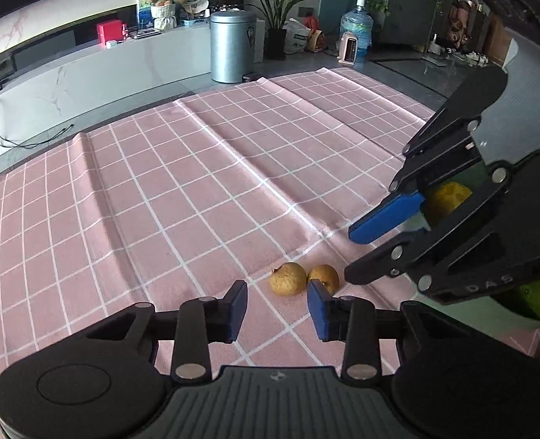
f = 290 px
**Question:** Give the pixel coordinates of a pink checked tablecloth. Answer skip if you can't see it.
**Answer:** (x=197, y=191)

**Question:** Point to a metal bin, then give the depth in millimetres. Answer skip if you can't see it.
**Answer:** (x=232, y=46), 1317 mm

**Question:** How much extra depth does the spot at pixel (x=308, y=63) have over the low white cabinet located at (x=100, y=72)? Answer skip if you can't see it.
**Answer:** approximately 650 mm

